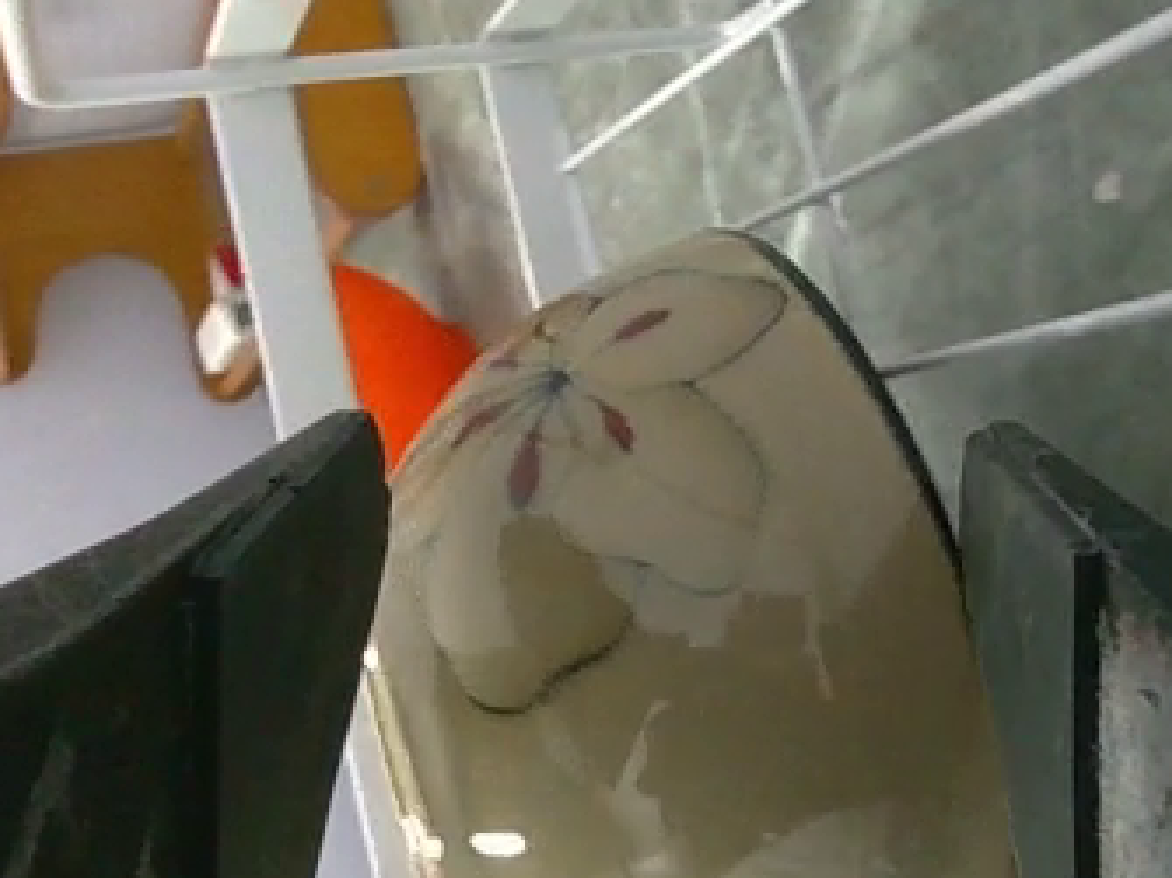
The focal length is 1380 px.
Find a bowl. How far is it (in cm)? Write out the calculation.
Pixel: (680, 708)
Opposite edges: (383, 724), (959, 606)
Size in pixels = √((959 - 383)² + (724 - 606)²) = 588 px
Real size ≈ 6.4 cm
Distance from the camera = focal length · real size / size in pixels = 1380 · 6.4 / 588 = 15.0 cm
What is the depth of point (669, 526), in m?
0.147
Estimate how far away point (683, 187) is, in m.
0.333
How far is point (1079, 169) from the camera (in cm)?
21.3
